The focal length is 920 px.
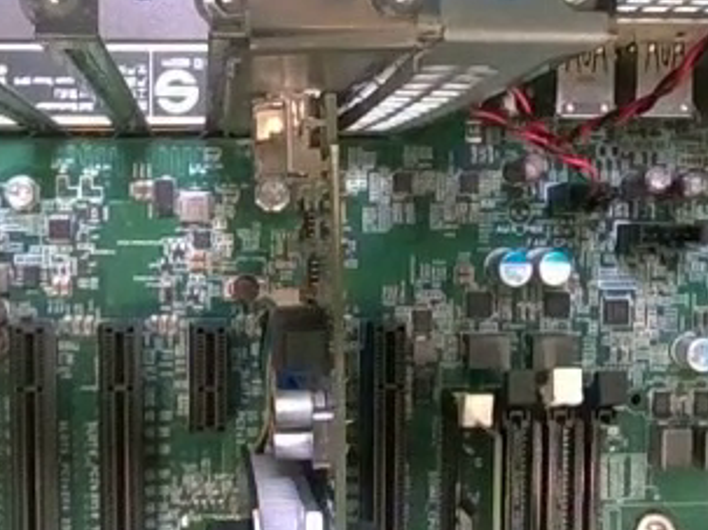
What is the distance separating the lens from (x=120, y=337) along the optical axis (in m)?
0.204

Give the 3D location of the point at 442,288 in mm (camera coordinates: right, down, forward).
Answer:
(20, 6, 223)

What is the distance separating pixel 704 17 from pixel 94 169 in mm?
133

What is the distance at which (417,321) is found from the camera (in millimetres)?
222

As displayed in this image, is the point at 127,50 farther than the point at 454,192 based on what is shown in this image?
No

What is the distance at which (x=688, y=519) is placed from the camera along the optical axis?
0.771ft

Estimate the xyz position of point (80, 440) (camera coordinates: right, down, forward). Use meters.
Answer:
(-0.064, 0.041, 0.209)

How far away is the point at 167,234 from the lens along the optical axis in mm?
212

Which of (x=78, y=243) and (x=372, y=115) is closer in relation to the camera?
(x=372, y=115)

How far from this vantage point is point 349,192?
0.718ft

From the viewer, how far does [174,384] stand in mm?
214

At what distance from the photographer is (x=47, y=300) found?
20.8cm

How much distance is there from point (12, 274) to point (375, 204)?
0.087 metres

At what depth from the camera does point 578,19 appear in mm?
111

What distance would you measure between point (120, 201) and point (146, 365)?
0.039 m

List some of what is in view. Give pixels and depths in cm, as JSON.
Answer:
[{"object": "motherboard", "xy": [64, 234], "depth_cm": 20.7}, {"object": "gpu", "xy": [288, 491], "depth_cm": 14.5}]

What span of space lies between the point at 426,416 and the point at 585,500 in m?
0.043
